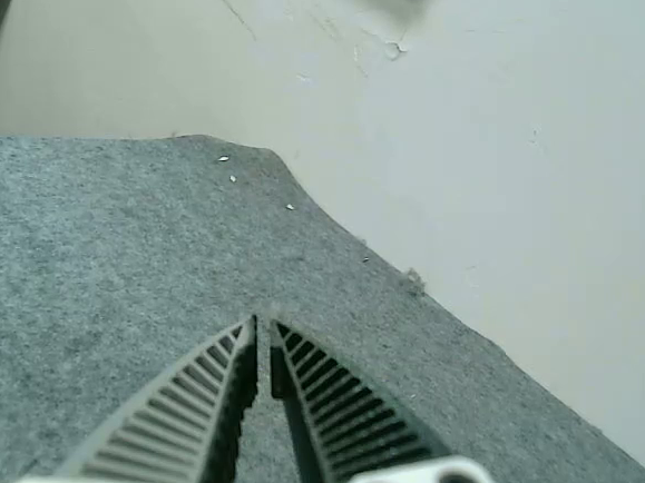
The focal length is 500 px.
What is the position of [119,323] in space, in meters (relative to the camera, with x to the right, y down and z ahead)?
(-0.105, 0.043, 0.260)

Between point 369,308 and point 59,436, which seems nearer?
point 59,436

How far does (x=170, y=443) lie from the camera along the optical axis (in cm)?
8.6

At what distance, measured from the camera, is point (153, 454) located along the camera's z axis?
83 mm

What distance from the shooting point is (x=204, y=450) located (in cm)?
8.5

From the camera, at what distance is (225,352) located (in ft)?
0.375

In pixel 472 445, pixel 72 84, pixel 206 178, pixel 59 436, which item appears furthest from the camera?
pixel 72 84

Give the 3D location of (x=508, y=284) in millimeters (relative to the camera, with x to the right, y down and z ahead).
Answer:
(174, 40, 474)

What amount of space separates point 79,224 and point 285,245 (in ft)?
0.492

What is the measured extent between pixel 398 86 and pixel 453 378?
10.98 inches

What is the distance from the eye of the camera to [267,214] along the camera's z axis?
1.387 feet

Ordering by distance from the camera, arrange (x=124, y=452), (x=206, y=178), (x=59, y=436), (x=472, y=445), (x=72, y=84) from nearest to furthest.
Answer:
(x=124, y=452)
(x=59, y=436)
(x=472, y=445)
(x=206, y=178)
(x=72, y=84)

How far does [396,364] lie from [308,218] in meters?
0.168

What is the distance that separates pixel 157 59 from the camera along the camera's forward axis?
0.616 meters

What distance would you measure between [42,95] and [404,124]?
558 mm

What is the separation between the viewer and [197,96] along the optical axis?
59.6 cm

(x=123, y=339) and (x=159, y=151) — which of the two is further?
(x=159, y=151)

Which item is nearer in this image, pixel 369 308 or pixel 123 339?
pixel 123 339

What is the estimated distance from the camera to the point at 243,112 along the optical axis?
0.575m

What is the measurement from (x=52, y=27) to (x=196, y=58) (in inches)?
10.46

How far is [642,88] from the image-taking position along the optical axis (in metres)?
0.394

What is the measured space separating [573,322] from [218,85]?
443 mm

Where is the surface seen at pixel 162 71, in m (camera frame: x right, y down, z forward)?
(-0.195, -0.206, 0.617)
